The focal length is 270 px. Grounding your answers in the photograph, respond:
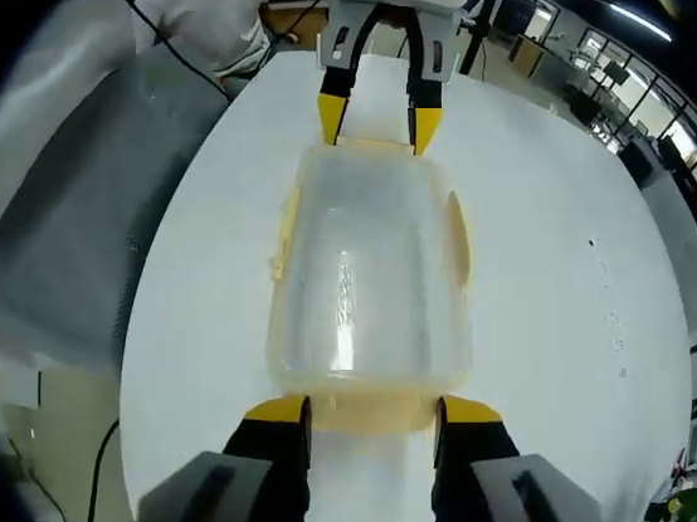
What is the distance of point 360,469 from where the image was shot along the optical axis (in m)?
0.157

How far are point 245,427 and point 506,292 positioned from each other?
256mm

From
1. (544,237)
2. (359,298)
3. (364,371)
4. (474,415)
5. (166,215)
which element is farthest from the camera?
(544,237)

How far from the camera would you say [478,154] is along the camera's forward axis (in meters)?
0.335

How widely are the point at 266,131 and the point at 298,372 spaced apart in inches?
11.73

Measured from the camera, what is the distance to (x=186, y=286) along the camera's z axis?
212 millimetres

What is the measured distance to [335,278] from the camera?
0.718ft

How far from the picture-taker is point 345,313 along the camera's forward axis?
20.9 cm

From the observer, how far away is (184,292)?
0.209 meters

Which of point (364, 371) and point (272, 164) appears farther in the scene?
point (272, 164)

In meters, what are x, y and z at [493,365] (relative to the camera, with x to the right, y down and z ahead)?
(0.130, 0.095, 0.201)

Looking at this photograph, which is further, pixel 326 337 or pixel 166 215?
pixel 166 215

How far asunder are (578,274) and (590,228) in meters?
0.131

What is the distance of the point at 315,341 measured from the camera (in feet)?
0.641

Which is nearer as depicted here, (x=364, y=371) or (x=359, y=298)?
(x=364, y=371)

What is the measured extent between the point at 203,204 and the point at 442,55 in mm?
265

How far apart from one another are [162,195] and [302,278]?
23.9cm

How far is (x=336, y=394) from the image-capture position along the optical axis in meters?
0.116

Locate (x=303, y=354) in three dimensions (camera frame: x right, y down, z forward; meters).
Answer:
(-0.034, 0.069, 0.188)

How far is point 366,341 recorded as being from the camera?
0.654ft

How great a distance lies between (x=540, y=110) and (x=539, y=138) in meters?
0.231

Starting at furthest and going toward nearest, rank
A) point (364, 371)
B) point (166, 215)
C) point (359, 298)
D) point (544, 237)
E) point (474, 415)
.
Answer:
point (544, 237) → point (166, 215) → point (359, 298) → point (364, 371) → point (474, 415)

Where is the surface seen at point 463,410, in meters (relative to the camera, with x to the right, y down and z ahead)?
(0.043, 0.057, 0.083)
